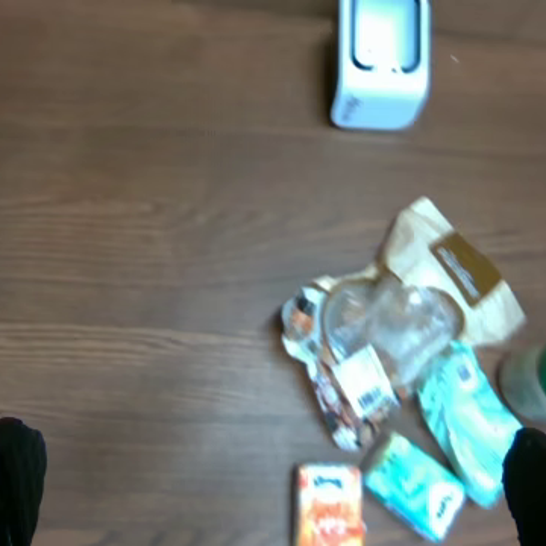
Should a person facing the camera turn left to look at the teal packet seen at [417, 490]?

yes

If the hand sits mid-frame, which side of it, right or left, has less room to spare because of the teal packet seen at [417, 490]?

right

